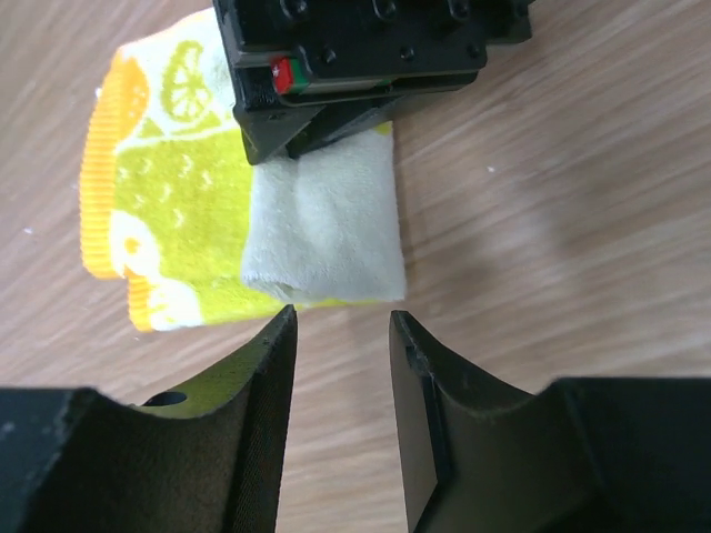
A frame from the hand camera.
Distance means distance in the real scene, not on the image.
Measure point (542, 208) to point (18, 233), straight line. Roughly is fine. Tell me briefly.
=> About 35 cm apart.
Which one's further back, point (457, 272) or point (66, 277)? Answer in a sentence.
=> I think point (66, 277).
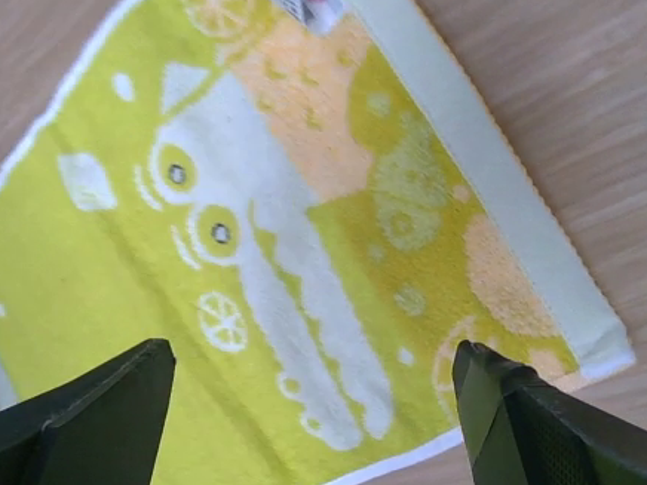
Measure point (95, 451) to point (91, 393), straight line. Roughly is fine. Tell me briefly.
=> About 1 cm apart.
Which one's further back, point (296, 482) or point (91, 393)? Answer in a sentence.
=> I think point (296, 482).
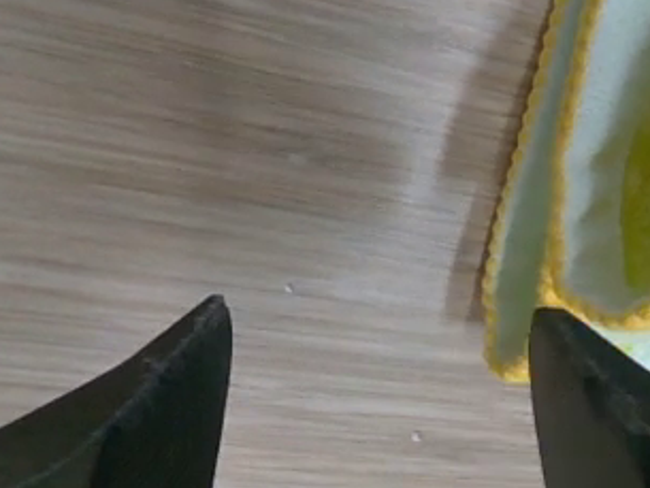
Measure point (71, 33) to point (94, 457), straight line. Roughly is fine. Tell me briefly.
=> About 9 cm apart.
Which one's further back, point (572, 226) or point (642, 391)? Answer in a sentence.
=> I think point (572, 226).
